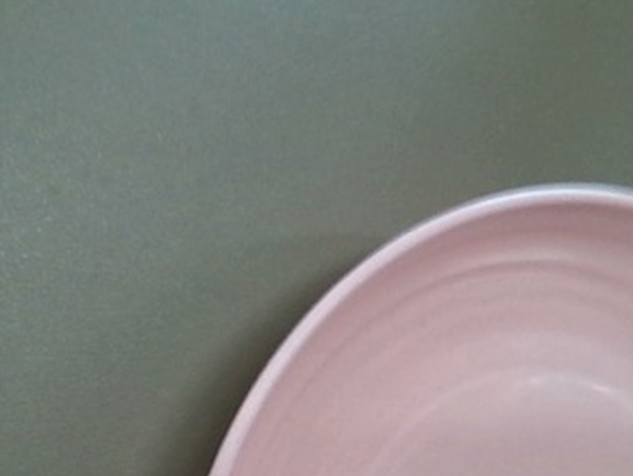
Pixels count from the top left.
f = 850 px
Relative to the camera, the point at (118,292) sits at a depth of 0.17m.
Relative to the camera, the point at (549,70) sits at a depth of 0.24m.
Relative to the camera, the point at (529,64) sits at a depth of 0.24m.
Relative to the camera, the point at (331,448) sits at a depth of 0.18m.
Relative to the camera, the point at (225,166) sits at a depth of 0.19m.
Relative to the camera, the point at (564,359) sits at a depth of 0.20m.
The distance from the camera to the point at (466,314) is 0.19m.
